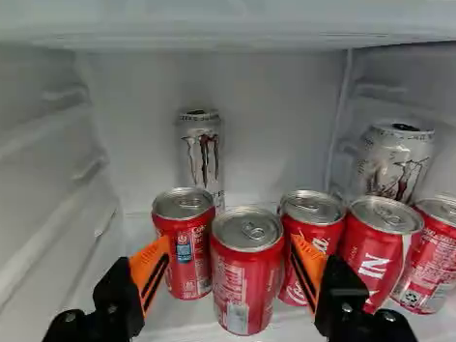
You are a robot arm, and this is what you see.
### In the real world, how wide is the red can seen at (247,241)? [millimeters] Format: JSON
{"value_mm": 53}

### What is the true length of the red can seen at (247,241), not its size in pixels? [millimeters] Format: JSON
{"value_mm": 109}

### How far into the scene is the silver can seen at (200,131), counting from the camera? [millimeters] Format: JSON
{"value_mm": 287}

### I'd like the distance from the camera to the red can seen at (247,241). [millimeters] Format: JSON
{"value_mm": 165}

